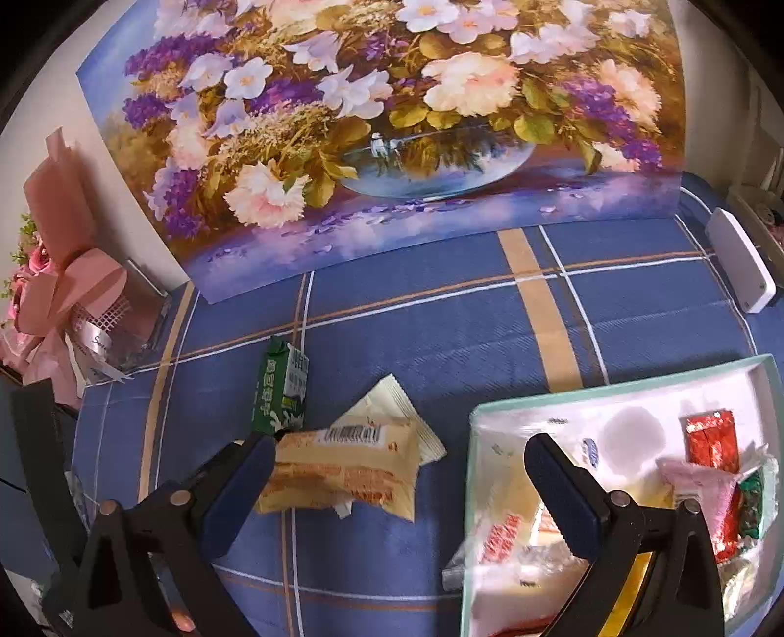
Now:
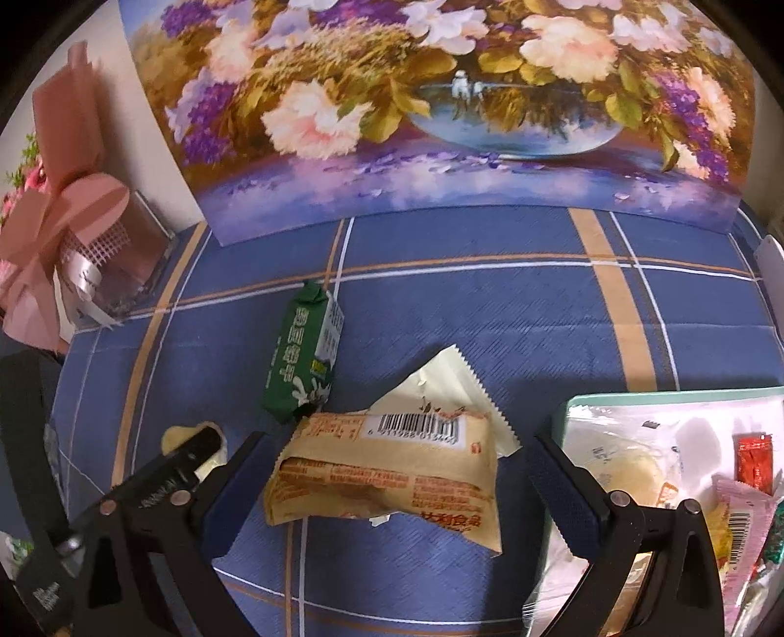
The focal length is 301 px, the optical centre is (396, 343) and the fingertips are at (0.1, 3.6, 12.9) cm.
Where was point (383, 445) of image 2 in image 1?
[327, 448]
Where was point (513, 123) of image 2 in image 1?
[430, 169]
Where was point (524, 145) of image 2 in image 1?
[443, 186]
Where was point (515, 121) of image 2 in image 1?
[431, 166]
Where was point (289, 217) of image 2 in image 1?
[262, 276]
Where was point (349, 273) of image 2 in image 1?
[312, 322]
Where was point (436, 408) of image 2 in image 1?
[372, 422]
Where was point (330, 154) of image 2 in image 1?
[284, 221]
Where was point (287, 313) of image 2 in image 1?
[261, 363]
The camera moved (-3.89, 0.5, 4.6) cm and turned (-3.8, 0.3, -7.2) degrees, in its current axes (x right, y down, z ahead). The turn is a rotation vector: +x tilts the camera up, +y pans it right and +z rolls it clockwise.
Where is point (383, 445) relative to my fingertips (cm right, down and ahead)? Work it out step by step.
Same point in image 1: (327, 448)
Lens distortion: too large to triangulate
Estimated depth ≈ 10.2 cm
Right of the camera ≈ -0.5 cm
Down from the camera ≈ 3.6 cm
Offset = (right, down, depth) - fingertips = (-0.5, 3.6, 10.2) - (0.1, 3.6, 12.9) = (-0.6, 0.0, -2.7) cm
Between the fingers? maybe
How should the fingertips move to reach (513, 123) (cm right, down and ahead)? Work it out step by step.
Same point in image 1: (430, 169)
Lens distortion: too large to triangulate
Estimated depth ≈ 16.3 cm
Right of the camera ≈ 8.5 cm
Down from the camera ≈ -16.0 cm
Offset = (right, down, depth) - fingertips = (8.5, -16.0, 16.3) - (0.1, 3.6, 12.9) = (8.4, -19.6, 3.4) cm
Between the fingers? no
